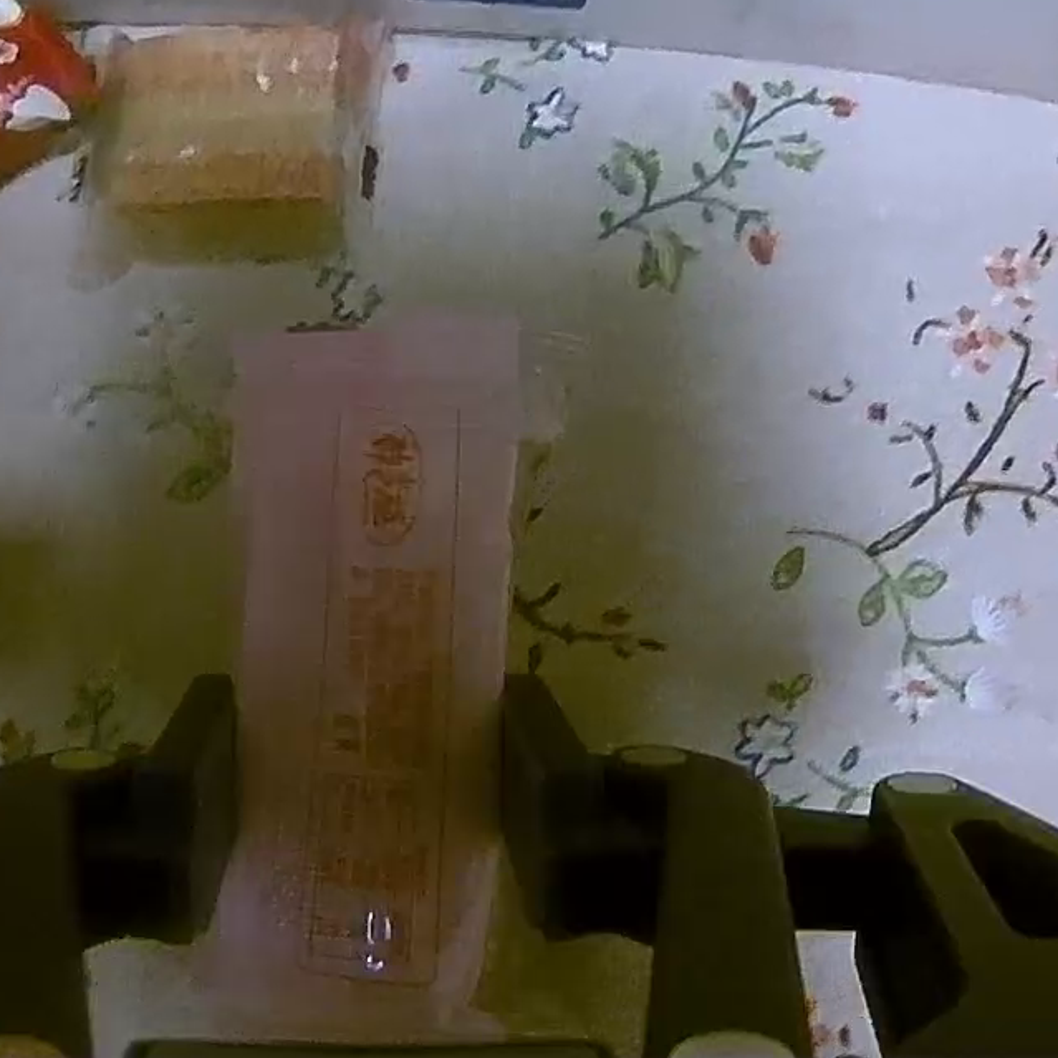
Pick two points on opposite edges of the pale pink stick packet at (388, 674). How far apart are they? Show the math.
Actual span ~ 2.9 cm
Edge pixels: (236, 664), (502, 683)
Span in pixels = sqrt((502 - 236)**2 + (683 - 664)**2) = 267 px
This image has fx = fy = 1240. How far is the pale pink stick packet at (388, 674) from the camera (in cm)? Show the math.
Distance from the camera = focal length * actual span / span in pixels = 1240 * 2.9 / 267 = 13.5 cm
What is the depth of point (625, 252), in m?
0.198
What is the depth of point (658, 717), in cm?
17.2
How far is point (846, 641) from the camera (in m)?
0.173
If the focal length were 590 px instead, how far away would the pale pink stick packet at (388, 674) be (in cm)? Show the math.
Distance from the camera = focal length * actual span / span in pixels = 590 * 2.9 / 267 = 6.4 cm
